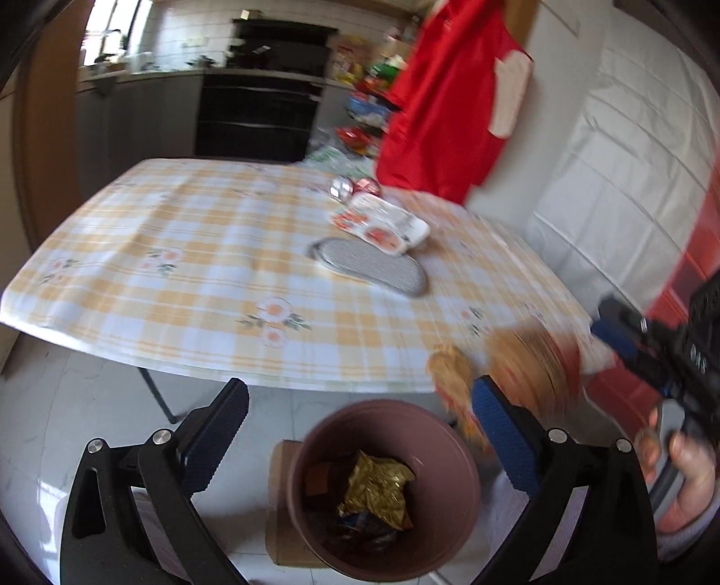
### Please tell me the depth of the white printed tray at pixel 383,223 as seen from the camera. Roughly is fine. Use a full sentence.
Looking through the camera, the white printed tray at pixel 383,223 is about 45 cm away.

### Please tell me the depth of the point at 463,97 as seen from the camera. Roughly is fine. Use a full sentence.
Looking through the camera, the point at 463,97 is about 55 cm away.

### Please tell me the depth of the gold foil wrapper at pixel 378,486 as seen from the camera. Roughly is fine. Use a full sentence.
Looking through the camera, the gold foil wrapper at pixel 378,486 is about 39 cm away.

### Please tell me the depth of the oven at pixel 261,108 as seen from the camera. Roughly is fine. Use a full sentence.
Looking through the camera, the oven at pixel 261,108 is about 155 cm away.

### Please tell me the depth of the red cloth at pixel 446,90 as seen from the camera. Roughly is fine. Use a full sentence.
Looking through the camera, the red cloth at pixel 446,90 is about 54 cm away.

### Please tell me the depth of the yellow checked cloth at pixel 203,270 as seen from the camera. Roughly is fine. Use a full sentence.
Looking through the camera, the yellow checked cloth at pixel 203,270 is about 31 cm away.

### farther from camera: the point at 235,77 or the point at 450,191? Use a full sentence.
Of the point at 235,77 and the point at 450,191, the one sitting further away is the point at 235,77.

